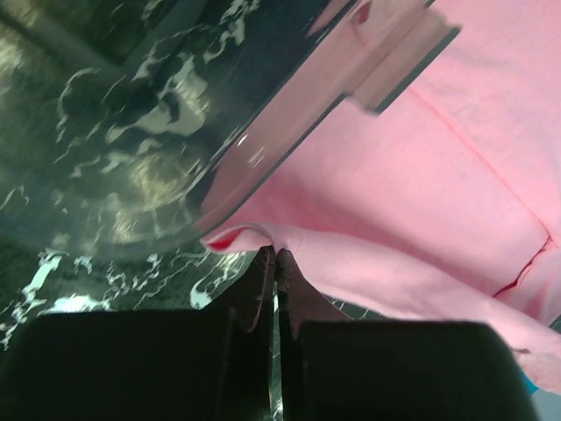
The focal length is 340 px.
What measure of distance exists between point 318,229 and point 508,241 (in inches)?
9.68

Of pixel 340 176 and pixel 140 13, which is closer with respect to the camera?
pixel 140 13

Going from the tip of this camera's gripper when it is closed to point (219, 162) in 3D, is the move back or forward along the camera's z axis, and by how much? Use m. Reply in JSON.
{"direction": "forward", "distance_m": 0.049}

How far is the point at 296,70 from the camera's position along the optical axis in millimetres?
183

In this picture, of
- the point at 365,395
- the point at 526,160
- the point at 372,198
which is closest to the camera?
the point at 365,395

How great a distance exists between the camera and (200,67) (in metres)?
0.17

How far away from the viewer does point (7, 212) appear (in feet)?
0.55

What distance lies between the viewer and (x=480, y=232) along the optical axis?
1.100ft

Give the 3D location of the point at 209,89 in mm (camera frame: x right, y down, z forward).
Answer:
(-38, -64, 176)

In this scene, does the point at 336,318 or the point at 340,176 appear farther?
the point at 340,176

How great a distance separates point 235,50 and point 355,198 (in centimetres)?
13.2

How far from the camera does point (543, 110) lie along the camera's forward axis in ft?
0.92

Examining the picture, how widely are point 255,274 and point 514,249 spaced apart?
0.38 metres

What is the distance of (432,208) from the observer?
28.8 centimetres

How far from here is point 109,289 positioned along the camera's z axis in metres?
0.21

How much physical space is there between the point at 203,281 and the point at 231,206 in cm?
6.1

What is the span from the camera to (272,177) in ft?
0.70

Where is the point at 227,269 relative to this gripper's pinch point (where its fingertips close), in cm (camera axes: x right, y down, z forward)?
(-3.6, 2.0, 9.2)

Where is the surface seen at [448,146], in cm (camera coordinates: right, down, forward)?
(12.7, -5.1, 25.8)

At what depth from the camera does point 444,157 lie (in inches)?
10.36

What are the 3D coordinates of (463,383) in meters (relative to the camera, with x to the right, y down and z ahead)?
(0.016, 0.015, 0.030)

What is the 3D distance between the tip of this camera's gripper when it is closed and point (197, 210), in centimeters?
8.0

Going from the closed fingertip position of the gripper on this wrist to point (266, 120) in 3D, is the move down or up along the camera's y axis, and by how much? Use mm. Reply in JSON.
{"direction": "up", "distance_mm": 72}

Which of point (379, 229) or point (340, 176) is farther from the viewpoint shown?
point (379, 229)

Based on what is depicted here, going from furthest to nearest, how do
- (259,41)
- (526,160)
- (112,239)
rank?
(526,160) → (112,239) → (259,41)

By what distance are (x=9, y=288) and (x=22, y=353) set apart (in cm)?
20.3

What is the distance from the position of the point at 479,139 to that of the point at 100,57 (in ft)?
0.87
